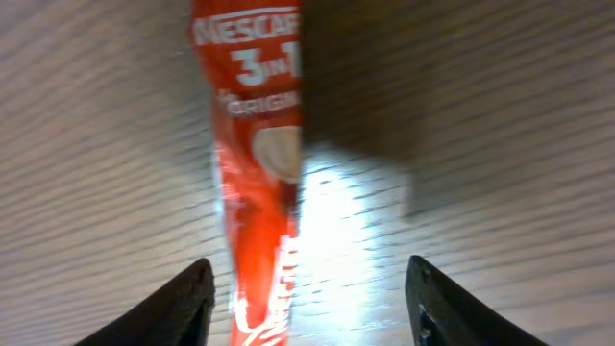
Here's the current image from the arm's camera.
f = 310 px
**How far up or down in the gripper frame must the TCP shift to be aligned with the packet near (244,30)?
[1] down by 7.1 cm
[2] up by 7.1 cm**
2

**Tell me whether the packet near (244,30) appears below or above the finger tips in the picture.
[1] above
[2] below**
1

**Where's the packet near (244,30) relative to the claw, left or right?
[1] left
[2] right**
1

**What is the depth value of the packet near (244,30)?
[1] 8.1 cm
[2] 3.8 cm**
1

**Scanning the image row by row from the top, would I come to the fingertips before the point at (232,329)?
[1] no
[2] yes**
2

